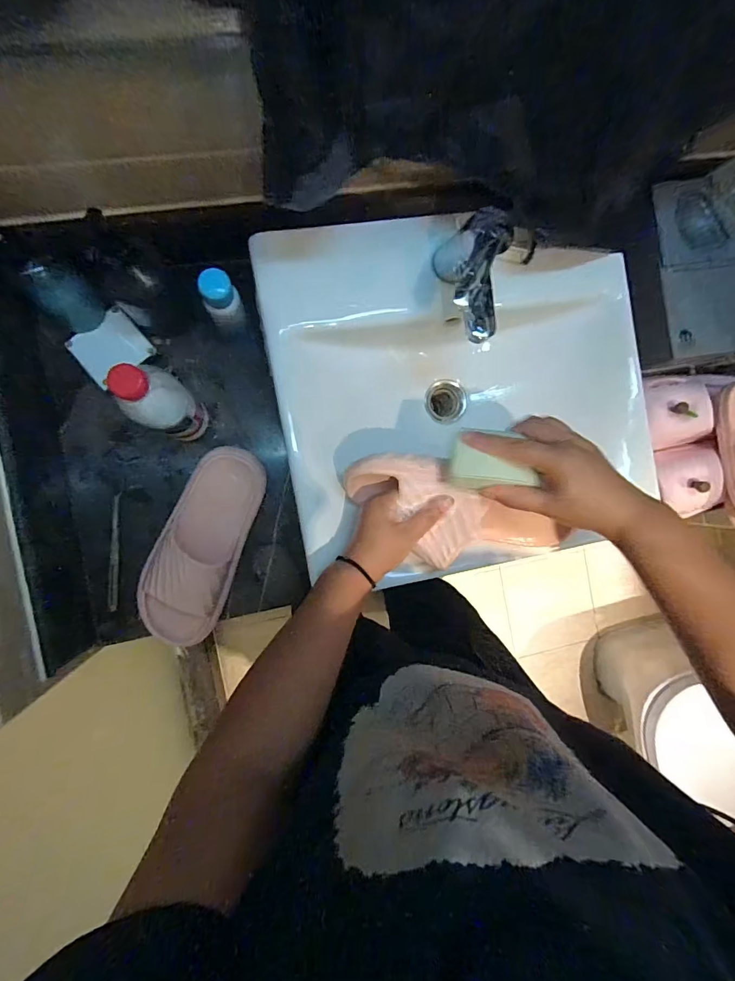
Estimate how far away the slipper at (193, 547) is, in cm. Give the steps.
Edge pixels: (233, 446), (163, 641)
True span parallel to the image plane ≈ 27.1 cm
Apparent span = √((233 − 163)² + (641 − 446)²) = 207 px
Focal length ≈ 430 px
Distance = focal length × true span ÷ apparent span = 430 × 27.1 ÷ 207 = 56.3 cm
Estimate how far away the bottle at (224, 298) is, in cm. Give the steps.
Edge pixels: (206, 268), (236, 329)
True span parallel to the image plane ≈ 8.4 cm
Apparent span = √((236 − 206)² + (329 − 268)²) = 68 px
Distance = focal length × true span ÷ apparent span = 430 × 8.4 ÷ 68 = 53.1 cm
